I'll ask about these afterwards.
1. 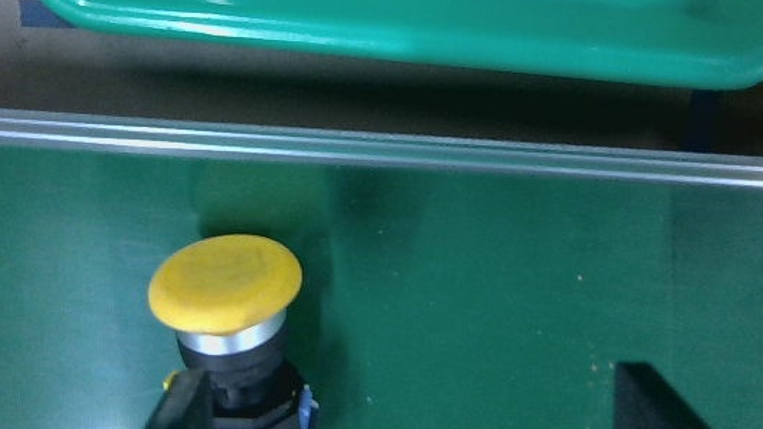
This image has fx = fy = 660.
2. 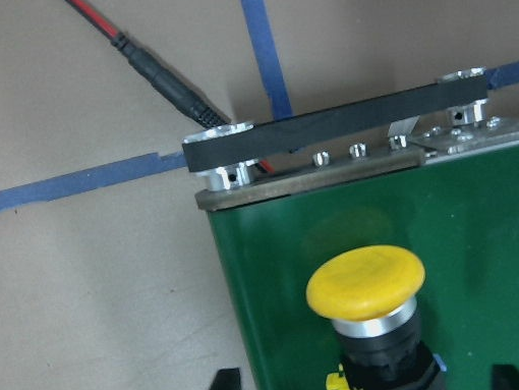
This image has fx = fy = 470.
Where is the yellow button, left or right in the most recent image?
right
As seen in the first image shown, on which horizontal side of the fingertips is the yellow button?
left
